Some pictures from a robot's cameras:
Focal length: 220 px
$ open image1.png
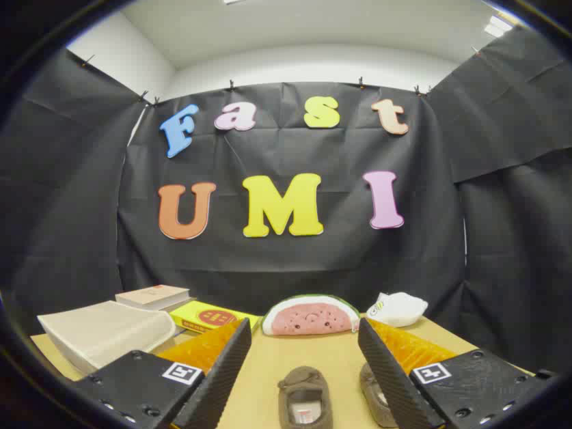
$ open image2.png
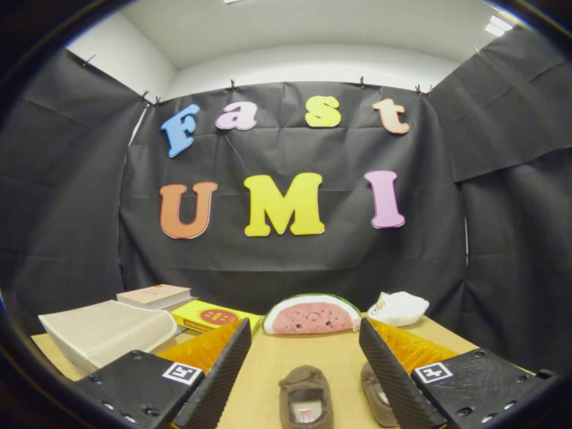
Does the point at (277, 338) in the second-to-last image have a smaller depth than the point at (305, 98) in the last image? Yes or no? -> yes
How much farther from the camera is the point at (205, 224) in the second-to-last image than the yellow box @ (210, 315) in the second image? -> 39 centimeters
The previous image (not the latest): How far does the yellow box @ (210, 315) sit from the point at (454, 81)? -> 164 centimeters
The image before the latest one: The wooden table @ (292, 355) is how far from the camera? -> 46 centimeters
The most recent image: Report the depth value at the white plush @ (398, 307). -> 54 centimeters
